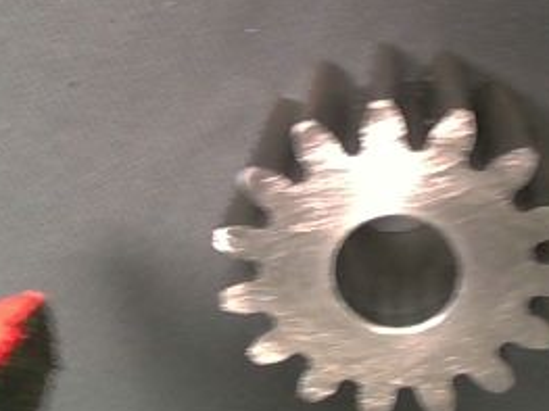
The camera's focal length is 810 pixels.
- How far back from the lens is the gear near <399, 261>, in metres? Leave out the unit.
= 0.109
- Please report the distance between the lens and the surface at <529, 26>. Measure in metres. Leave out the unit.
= 0.101
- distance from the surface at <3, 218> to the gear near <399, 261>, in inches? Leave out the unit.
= 2.3
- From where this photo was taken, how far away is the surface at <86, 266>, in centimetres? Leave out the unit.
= 12.5
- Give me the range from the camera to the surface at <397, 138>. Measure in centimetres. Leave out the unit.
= 8.5
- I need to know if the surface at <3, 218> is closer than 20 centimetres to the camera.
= Yep.
